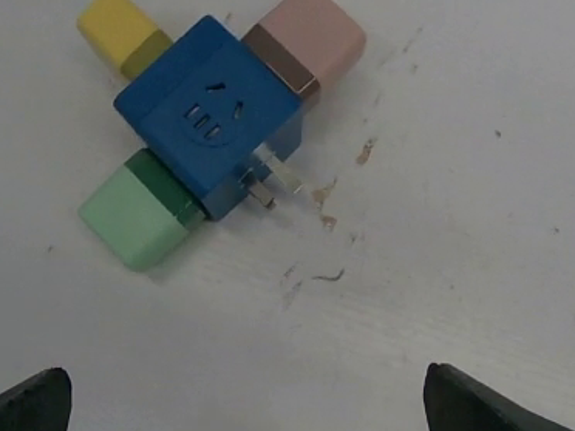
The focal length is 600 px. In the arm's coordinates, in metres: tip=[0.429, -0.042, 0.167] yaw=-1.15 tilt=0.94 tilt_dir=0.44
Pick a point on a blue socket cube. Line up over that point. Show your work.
Blue socket cube: pixel (207, 102)
Where the gripper would land: (271, 357)
Gap right in the image ≈ -0.025 m
Gap up in the image ≈ 0.108 m
Image right, in the arm's axes = (cos(yaw), sin(yaw)) = (cos(-1.15), sin(-1.15)) = (0.408, -0.913)
Image up, in the arm's axes = (-sin(yaw), cos(yaw)) = (0.913, 0.408)
Move = gap right × image right + gap up × image up = -0.025 × (0.408, -0.913) + 0.108 × (0.913, 0.408) = (0.088, 0.067) m
Target = tip + move = (0.429, -0.042) + (0.088, 0.067) = (0.517, 0.025) m
Distance to move = √(0.088² + 0.067²) = 0.111 m
Lined up before moving (within 0.02 m)? 0.111 ≥ 0.02, so no
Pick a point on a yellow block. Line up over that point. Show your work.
Yellow block: pixel (115, 28)
Where the gripper would land: (271, 357)
Gap right in the image ≈ -0.068 m
Gap up in the image ≈ 0.147 m
Image right, in the arm's axes = (cos(yaw), sin(yaw)) = (cos(-1.15), sin(-1.15)) = (0.408, -0.913)
Image up, in the arm's axes = (-sin(yaw), cos(yaw)) = (0.913, 0.408)
Move = gap right × image right + gap up × image up = -0.068 × (0.408, -0.913) + 0.147 × (0.913, 0.408) = (0.106, 0.122) m
Target = tip + move = (0.429, -0.042) + (0.106, 0.122) = (0.535, 0.080) m
Distance to move = √(0.106² + 0.122²) = 0.162 m
Lined up before moving (within 0.02 m)? 0.162 ≥ 0.02, so no
